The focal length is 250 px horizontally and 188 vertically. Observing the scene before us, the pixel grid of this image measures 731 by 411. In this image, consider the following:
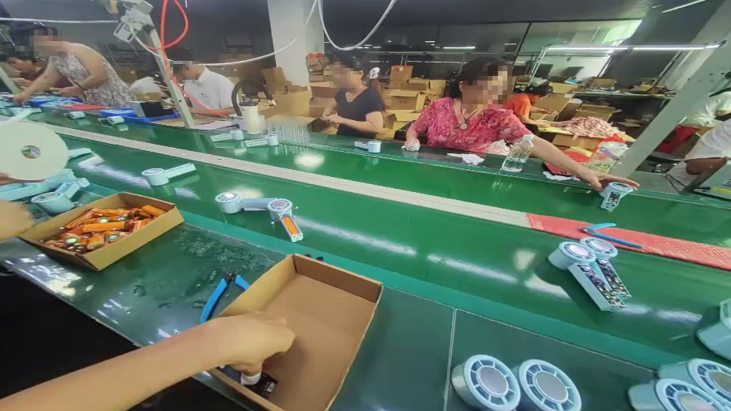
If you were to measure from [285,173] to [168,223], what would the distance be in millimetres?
392

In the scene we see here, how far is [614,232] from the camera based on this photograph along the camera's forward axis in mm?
685

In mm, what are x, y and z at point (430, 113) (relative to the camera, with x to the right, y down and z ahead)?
(313, -588, 1153)

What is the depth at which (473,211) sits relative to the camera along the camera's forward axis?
2.416 feet

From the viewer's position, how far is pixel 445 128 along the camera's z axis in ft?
3.730

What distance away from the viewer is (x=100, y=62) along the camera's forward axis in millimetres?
1667

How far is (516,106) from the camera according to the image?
2.683m

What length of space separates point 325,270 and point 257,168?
615mm

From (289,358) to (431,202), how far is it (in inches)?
21.98

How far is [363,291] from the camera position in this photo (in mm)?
432

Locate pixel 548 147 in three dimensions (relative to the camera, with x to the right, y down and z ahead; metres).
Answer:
(0.677, -0.291, 0.934)

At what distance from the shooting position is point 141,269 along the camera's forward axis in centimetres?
49.7

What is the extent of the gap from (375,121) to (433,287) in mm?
1155

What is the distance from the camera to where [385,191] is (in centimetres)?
76.6

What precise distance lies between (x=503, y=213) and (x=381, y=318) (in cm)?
51.8

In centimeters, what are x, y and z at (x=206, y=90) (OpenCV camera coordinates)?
(-107.4, -103.5, 151.4)

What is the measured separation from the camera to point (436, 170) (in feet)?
4.329
